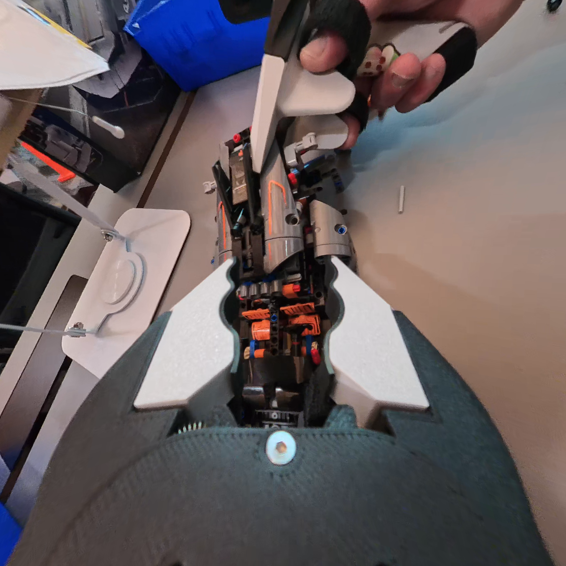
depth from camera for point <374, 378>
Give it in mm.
Somewhere near 67mm.

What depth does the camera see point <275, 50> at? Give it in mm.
Roughly 140mm.

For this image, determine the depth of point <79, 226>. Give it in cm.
The camera is 43.7cm from point <79, 226>.

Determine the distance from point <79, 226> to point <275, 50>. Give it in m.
I'd say 0.476m.

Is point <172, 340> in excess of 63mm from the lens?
Yes

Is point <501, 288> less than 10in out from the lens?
Yes

